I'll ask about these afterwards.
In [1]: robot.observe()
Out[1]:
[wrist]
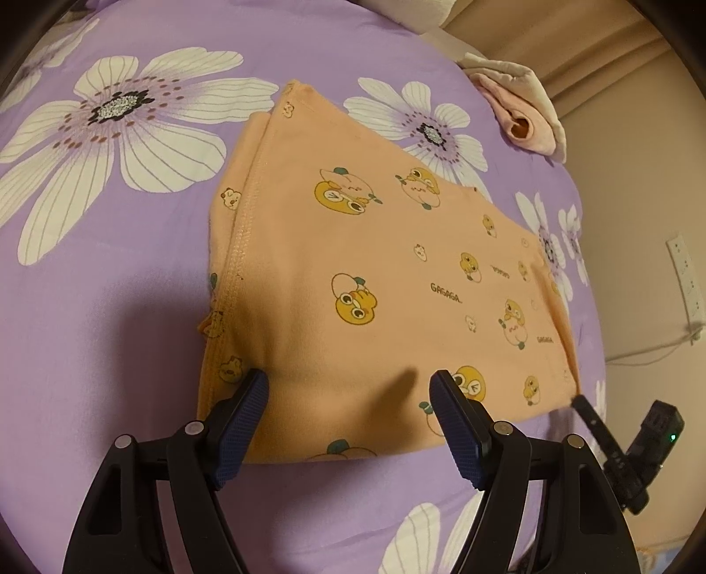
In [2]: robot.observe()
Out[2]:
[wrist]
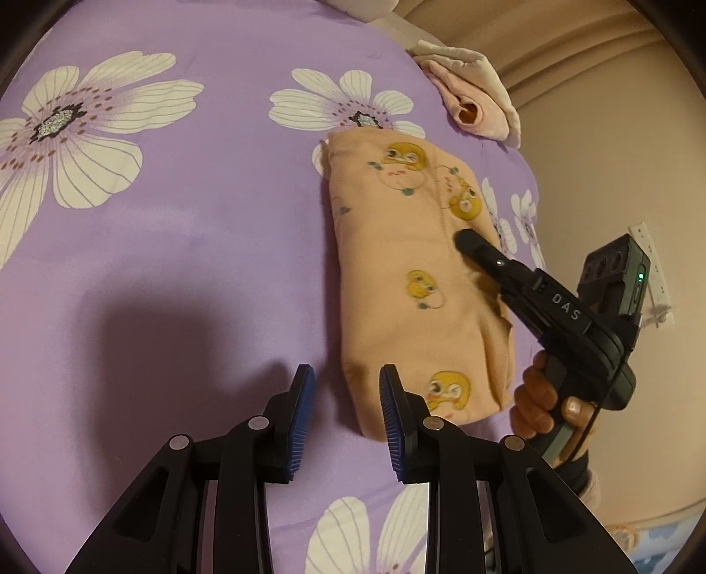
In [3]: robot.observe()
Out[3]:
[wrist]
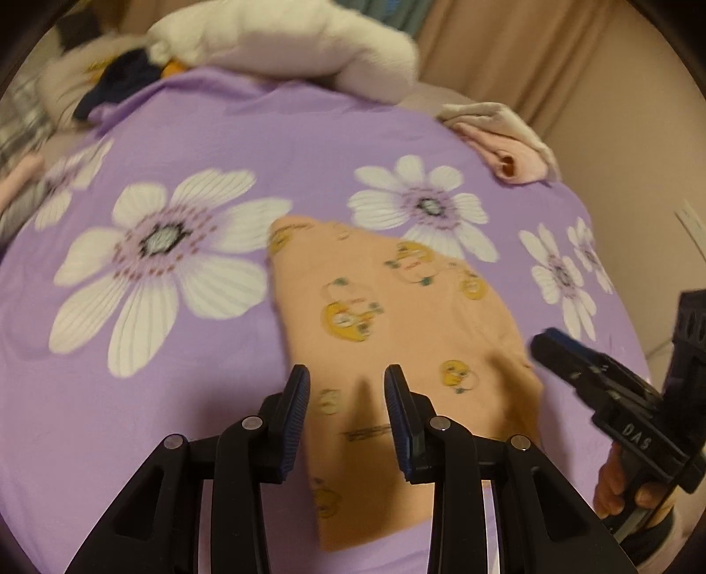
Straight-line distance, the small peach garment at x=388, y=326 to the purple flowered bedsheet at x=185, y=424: 0.148m.
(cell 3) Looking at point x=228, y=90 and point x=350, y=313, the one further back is point x=228, y=90.
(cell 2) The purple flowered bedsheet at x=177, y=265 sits 0.124m from the camera.
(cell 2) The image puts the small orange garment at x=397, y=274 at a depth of 0.156m.
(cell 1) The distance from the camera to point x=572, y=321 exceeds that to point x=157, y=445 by 0.306m.
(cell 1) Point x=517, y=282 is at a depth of 0.246m.
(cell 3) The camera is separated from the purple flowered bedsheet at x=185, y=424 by 0.132m.
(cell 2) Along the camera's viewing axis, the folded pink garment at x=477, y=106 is 0.354m out.
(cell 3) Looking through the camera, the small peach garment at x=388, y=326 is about 0.179m away.
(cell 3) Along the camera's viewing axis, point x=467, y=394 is 0.168m out.
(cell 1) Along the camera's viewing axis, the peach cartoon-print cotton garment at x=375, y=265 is 0.146m out.
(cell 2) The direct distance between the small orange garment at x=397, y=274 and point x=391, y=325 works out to 0.031m.
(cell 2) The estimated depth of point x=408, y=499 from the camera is 0.164m.
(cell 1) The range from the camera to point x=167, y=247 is 0.107m.
